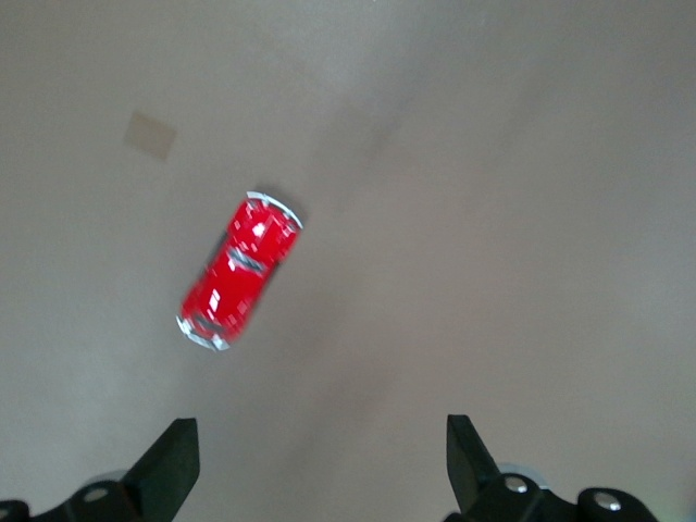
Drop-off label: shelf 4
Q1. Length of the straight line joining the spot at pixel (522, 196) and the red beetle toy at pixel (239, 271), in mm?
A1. 223

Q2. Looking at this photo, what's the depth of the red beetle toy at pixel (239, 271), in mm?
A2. 285

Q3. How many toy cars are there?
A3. There is one toy car.

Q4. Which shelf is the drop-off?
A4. Shelf 4

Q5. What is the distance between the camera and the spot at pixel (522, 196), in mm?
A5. 331

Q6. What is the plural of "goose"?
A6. Geese

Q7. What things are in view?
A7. A red toy car, a small tan square patch and two black gripper fingers are on or above a plain grey surface.

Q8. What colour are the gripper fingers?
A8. The gripper fingers are black.

